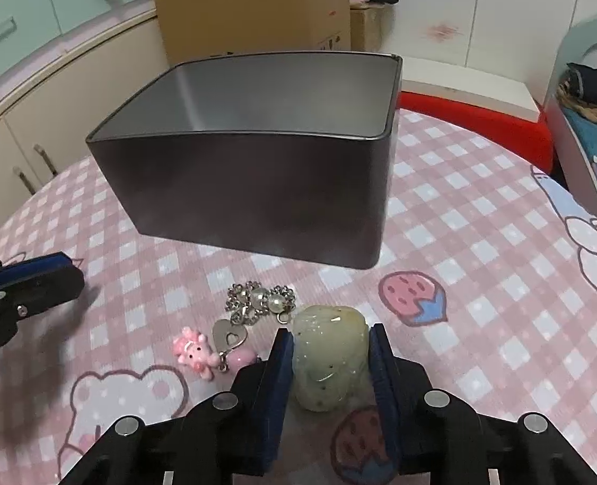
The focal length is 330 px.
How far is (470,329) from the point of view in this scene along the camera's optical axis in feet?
0.40

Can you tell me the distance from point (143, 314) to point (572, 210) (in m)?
0.26

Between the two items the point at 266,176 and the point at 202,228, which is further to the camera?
the point at 202,228

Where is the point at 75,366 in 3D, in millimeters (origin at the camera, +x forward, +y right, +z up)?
(132, -117, -61)

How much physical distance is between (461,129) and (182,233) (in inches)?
8.28

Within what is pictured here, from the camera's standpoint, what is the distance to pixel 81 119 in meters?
0.65

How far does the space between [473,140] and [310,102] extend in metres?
0.12

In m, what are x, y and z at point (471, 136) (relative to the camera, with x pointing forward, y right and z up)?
(0.214, 0.128, 0.082)

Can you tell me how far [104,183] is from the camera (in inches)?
9.14

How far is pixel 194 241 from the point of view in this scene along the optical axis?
0.569 ft

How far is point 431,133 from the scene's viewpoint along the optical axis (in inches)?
8.57

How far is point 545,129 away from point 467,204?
1.10 metres

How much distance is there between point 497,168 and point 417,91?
1.01 metres

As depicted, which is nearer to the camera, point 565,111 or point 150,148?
point 150,148

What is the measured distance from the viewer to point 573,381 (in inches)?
3.78

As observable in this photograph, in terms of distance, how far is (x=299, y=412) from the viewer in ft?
0.37

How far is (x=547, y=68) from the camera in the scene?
0.94m

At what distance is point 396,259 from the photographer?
0.497 feet

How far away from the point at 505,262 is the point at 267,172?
122 millimetres

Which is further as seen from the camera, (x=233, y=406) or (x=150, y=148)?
(x=150, y=148)

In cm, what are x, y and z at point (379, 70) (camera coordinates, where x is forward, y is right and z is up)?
(16.1, 4.3, 9.7)

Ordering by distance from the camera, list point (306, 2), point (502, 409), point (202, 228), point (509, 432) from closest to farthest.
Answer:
point (509, 432) → point (502, 409) → point (202, 228) → point (306, 2)

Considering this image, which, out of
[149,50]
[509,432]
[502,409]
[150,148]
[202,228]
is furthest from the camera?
[149,50]
